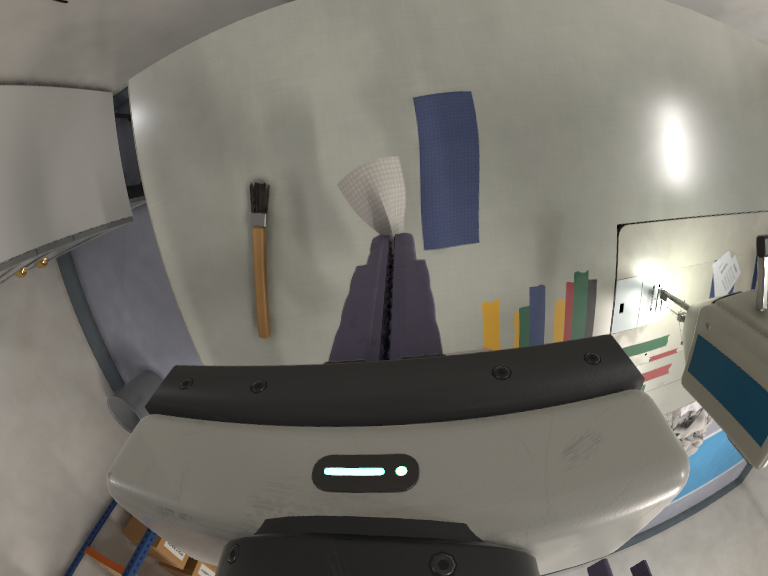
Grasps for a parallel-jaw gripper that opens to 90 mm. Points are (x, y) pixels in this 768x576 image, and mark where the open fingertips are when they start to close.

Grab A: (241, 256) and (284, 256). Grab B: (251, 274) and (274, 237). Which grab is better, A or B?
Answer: A

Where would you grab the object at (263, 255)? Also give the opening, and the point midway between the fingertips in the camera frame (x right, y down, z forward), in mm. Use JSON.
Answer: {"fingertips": [[246, 263], [278, 265]], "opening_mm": 34, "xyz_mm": [-114, -22, 296]}

